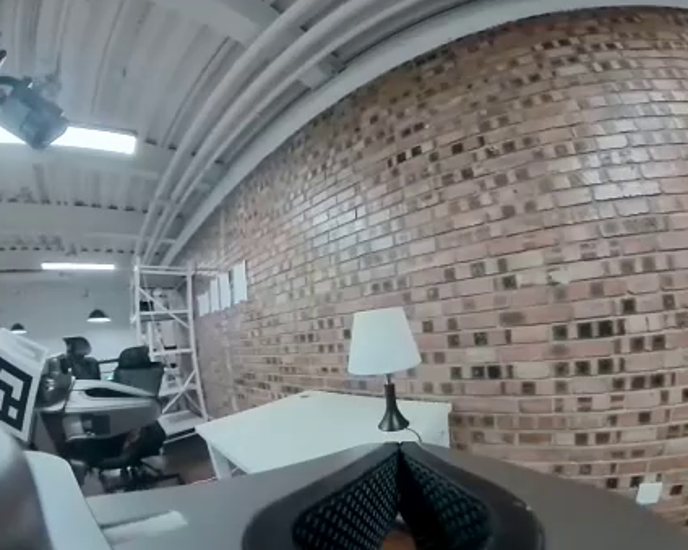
1. How far is the shelf rack @ x=169, y=341 from where the picture was taken? (in centimetres) Tell me briefly.
The camera is 300.9 centimetres from the shelf rack @ x=169, y=341.
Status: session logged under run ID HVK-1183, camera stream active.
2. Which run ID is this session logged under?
The session is logged under run ID HVK-1183.
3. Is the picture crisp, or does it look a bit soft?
A bit soft
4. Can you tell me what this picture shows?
A wide-angle view of an indoor workspace with a brick wall, a lamp on a white table, office chairs and a white shelf rack, with dark gripper fingers at the bottom.
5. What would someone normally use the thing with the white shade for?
Lighting up a room or desk
